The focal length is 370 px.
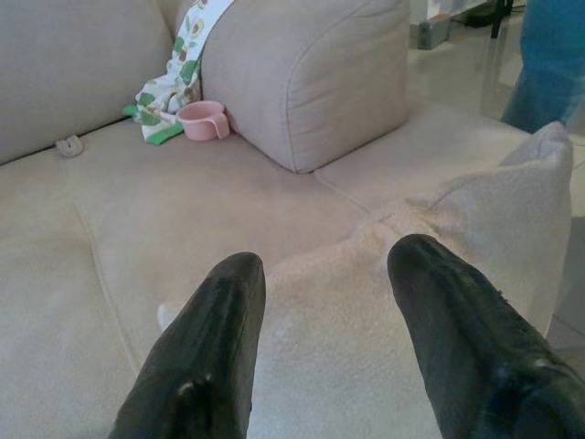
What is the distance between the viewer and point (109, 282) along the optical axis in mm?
395

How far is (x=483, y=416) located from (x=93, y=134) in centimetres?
76.5

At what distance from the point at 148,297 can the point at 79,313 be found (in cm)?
7.0

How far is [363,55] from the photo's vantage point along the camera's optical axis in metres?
0.433

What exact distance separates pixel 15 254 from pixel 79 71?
14.95 inches

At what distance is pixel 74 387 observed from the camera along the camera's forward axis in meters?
0.313

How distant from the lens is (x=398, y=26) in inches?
17.46

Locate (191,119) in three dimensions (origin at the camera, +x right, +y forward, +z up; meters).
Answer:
(-0.156, 0.588, 0.164)

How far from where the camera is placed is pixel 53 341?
34.9 centimetres

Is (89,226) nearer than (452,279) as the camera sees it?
No

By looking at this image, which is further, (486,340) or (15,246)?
(15,246)

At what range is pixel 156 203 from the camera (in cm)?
48.1

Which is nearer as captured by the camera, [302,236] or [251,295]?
[251,295]

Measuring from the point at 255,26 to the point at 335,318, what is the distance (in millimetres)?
457

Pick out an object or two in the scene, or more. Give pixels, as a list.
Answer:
- pillow (384,311)

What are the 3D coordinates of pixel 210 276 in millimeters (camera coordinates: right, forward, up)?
(-18, 83, -12)

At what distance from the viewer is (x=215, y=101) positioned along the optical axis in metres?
0.605

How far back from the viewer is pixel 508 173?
207mm
